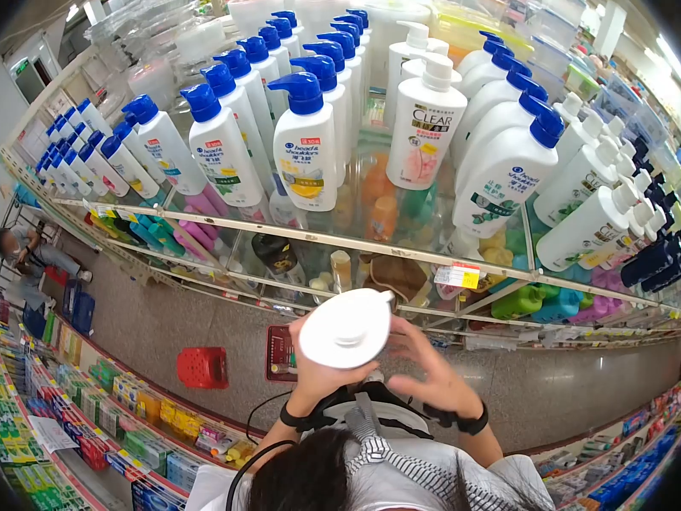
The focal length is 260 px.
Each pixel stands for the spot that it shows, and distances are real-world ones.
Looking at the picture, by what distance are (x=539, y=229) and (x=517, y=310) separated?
269mm

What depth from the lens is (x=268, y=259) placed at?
0.613 meters

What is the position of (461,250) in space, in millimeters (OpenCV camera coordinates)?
(272, -11, 541)

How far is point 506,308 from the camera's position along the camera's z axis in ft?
1.956

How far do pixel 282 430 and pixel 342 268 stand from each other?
0.374 meters

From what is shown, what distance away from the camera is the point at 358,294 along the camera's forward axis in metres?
0.244

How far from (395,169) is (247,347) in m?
1.334

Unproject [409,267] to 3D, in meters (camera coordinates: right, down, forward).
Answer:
(0.182, 0.031, 0.676)

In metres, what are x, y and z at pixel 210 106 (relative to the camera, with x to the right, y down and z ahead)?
(-0.147, -0.170, 0.236)

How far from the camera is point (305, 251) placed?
150.2 cm

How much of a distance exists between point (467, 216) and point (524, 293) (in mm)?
347

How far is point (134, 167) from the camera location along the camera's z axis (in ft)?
1.176

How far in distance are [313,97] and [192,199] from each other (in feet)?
1.959

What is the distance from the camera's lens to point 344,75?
0.280 m

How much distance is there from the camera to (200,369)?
3.719ft

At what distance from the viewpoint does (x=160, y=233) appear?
64.5cm

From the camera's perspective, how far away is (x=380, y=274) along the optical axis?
0.695 m
